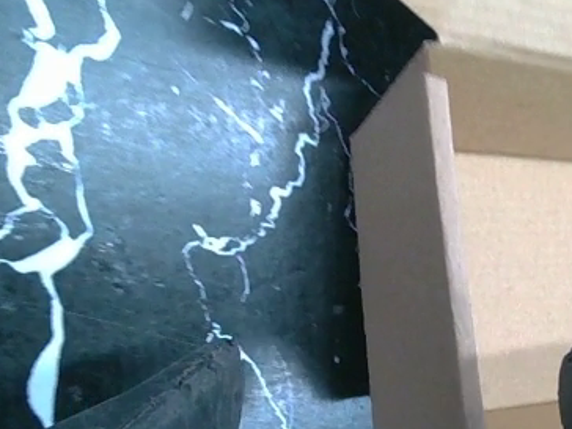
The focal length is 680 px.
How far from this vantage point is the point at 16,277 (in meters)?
0.186

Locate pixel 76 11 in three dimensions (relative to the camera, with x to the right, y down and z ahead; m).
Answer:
(-0.052, -0.051, 0.192)

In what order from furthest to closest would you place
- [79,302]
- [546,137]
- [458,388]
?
[546,137], [79,302], [458,388]

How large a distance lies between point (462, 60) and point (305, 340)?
3.75 inches

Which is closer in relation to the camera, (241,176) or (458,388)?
(458,388)

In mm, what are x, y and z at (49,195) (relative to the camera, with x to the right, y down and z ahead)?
(-59, -4, 189)

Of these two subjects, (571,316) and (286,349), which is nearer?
(286,349)

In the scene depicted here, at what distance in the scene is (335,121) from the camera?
0.215 meters

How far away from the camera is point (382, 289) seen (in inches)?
7.51

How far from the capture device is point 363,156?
0.205 m

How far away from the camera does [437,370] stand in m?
0.158

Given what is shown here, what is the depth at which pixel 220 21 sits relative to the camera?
203 mm

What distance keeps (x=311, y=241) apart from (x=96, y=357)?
0.069 m

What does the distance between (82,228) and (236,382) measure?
6.8cm

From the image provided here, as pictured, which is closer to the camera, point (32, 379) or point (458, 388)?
point (458, 388)

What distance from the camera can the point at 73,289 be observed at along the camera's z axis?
190 millimetres

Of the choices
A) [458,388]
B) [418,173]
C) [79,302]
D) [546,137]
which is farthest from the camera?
[546,137]

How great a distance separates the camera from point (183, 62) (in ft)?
0.656

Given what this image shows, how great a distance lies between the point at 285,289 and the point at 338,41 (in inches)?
3.07

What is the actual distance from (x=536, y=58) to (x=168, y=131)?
10.2 cm

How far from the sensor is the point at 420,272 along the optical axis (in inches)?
6.63

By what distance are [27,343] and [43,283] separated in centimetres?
1.6

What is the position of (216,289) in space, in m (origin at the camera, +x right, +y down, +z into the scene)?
(-0.019, 0.022, 0.202)
